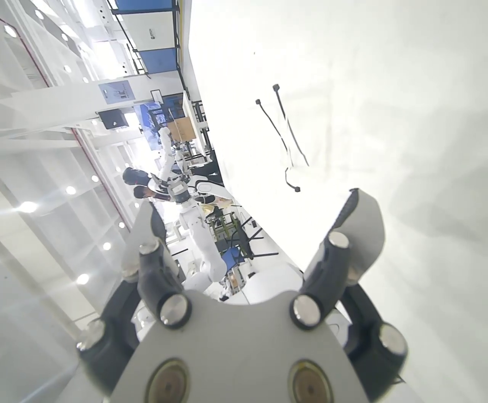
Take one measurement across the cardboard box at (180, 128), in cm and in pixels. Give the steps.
Real size ≈ 23.0 cm
Endpoints: (177, 119), (185, 141)
Size in the image = √((185 − 177)² + (141 − 119)²) = 23 px
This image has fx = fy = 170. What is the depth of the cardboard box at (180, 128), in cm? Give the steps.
Distance = focal length × real size / size in the image = 170 × 23.0 / 23 = 170.0 cm
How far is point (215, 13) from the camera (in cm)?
31.5
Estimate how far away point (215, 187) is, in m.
2.215
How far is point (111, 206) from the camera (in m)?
4.870
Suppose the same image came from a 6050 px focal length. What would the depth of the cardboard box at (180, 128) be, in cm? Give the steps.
Distance = focal length × real size / size in the image = 6050 × 23.0 / 23 = 6050.0 cm
